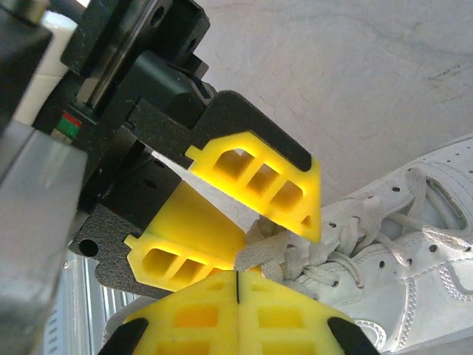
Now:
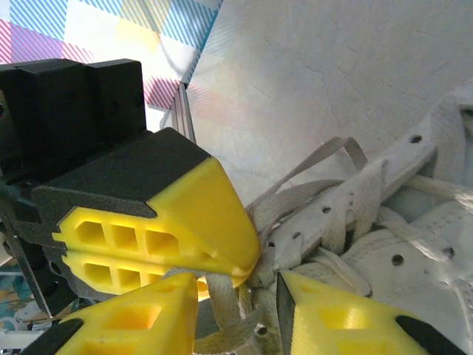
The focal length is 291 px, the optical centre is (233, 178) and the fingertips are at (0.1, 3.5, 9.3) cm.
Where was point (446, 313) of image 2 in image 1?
[397, 298]
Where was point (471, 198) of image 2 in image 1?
[431, 231]
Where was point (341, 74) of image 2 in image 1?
[292, 114]
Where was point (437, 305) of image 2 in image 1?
[394, 293]
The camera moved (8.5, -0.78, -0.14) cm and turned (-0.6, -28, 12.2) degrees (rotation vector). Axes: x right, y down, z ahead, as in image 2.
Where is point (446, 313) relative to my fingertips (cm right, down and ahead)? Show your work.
Same point in image 1: (397, 298)
Lens distortion: small
Corrected for the turn = (397, 298) rotated by (0.6, 28, -12.2) degrees = (732, 289)
Shift in x = 732 - 446 = 286 px
Pixels from centre = 732 - 233 = 499 px
Depth = (focal length * move right - pixels from centre * move ahead) / shift = (291 * 8.5 - 499 * (-0.14)) / 286 = (2473.5 - (-69.86)) / 286 = 2543.36 / 286 = 8.9 cm
Right of the camera = (x - centre x) * depth / focal length = (446 - 233) * 8.9 / 291 = 6.5 cm
Down from the camera = (y - centre y) * depth / focal length = (313 - 178) * 8.9 / 291 = 4.1 cm
Offset = (right, down, depth) - fingertips = (6.5, 4.1, 8.9) - (0.1, 3.5, 9.3) = (6.4, 0.6, -0.4) cm
If I closed now, would that point be between the fingertips? no
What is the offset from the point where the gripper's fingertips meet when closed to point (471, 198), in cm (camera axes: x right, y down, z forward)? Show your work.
Same point in image 1: (431, 231)
Lens distortion: small
Corrected for the turn = (431, 231) rotated by (0.6, 28, -12.2) degrees = (800, 168)
Shift in x = 800 - 471 = 329 px
Pixels from centre = 800 - 233 = 567 px
Depth = (focal length * move right - pixels from centre * move ahead) / shift = (291 * 8.5 - 567 * (-0.14)) / 329 = (2473.5 - (-79.38)) / 329 = 2552.88 / 329 = 7.8 cm
Right of the camera = (x - centre x) * depth / focal length = (471 - 233) * 7.8 / 291 = 6.4 cm
Down from the camera = (y - centre y) * depth / focal length = (198 - 178) * 7.8 / 291 = 0.5 cm
Offset = (right, down, depth) - fingertips = (6.4, 0.5, 7.8) - (0.1, 3.5, 9.3) = (6.3, -3.0, -1.5) cm
If I closed now, would that point be between the fingertips? no
